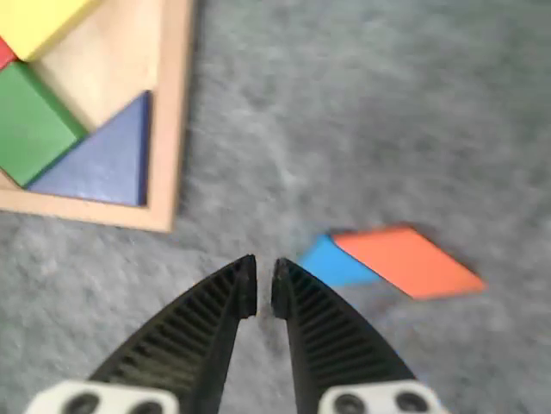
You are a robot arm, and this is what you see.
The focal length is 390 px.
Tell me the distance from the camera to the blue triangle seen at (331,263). The z-distance from the camera to the blue triangle seen at (331,263) is 17.5 cm.
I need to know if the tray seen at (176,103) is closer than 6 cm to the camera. no
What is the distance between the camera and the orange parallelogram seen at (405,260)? The camera's distance to the orange parallelogram seen at (405,260) comes out to 17.3 cm.
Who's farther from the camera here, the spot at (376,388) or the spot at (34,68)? Of the spot at (376,388) and the spot at (34,68), the more distant from the viewpoint is the spot at (34,68).
